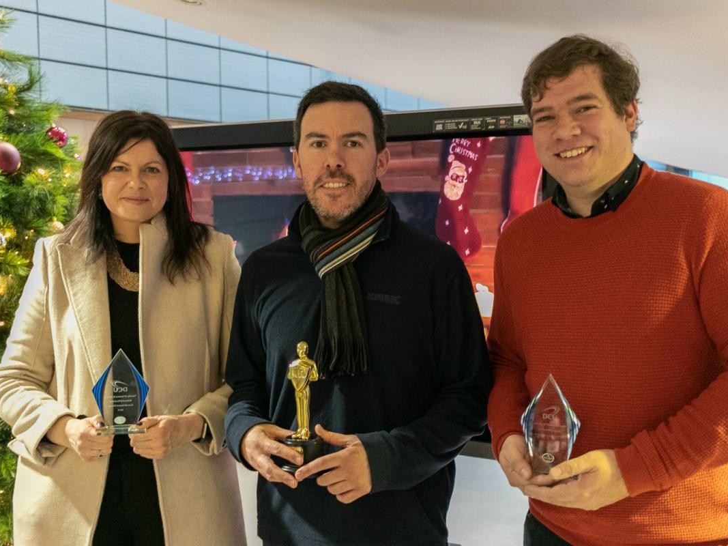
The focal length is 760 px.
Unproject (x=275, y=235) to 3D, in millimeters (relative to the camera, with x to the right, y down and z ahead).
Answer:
(-410, -176, 3535)

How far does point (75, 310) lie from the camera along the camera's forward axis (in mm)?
2142

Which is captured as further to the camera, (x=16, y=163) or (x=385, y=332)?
(x=16, y=163)

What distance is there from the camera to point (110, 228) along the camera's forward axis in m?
2.30

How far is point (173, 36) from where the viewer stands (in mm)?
17701

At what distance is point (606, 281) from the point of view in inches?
66.9

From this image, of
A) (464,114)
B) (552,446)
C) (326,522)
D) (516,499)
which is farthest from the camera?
(516,499)

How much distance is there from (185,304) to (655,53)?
2.48 metres

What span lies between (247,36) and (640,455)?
3825mm

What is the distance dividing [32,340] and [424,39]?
2664 mm

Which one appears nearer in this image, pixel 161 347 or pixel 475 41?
pixel 161 347

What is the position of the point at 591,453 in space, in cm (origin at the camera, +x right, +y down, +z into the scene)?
(47, 37, 157)

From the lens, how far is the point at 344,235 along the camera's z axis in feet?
6.51

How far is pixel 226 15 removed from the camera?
420 cm

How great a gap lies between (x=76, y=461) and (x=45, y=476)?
126 millimetres

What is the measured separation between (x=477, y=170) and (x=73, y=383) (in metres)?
1.68

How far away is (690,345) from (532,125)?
25.5 inches

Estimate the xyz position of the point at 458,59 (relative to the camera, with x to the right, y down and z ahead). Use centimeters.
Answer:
(54, -122, 436)

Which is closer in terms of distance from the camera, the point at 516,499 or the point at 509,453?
the point at 509,453

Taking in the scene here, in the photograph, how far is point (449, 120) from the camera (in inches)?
114

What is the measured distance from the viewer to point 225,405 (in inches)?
86.9

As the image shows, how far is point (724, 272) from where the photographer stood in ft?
5.05

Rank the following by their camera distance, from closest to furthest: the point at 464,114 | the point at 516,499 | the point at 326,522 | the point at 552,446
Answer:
the point at 552,446
the point at 326,522
the point at 464,114
the point at 516,499
